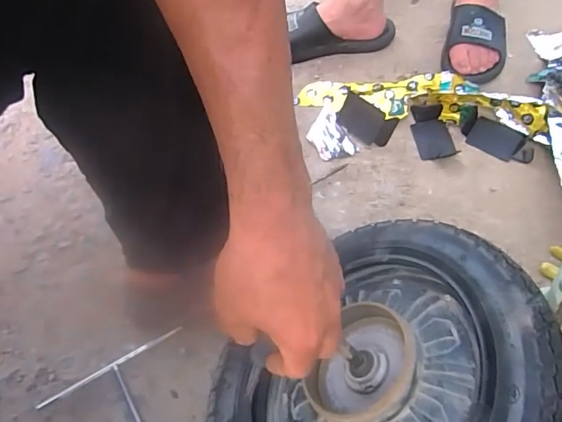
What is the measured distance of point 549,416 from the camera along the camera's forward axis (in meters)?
0.343

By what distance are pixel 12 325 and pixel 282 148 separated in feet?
1.815

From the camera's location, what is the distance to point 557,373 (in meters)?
0.359

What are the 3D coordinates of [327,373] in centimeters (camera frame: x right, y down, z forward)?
(5.0, 17.1, 48.8)

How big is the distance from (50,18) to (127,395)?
1.429ft

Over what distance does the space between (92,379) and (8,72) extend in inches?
14.89

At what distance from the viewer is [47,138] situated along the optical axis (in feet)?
2.714

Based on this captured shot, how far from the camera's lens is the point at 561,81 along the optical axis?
728 mm

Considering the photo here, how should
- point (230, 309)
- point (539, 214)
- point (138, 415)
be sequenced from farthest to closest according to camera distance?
point (539, 214)
point (138, 415)
point (230, 309)

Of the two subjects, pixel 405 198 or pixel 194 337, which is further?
pixel 405 198

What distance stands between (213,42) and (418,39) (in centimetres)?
77.3

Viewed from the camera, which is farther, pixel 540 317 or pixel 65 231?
pixel 65 231

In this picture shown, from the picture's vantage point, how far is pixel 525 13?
953 mm

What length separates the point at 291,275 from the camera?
11.10 inches

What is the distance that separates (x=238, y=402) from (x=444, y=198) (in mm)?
432

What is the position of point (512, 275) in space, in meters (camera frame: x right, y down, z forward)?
(0.218, 0.060, 0.423)

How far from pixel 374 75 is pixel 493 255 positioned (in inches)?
19.92

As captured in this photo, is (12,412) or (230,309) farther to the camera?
(12,412)

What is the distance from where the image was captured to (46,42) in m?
0.396

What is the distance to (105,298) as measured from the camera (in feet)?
2.142

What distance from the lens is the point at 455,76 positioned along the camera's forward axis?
802 mm

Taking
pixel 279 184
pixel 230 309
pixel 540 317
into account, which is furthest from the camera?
pixel 540 317

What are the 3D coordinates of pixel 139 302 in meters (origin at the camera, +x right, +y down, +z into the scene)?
(-0.190, 0.123, 0.643)
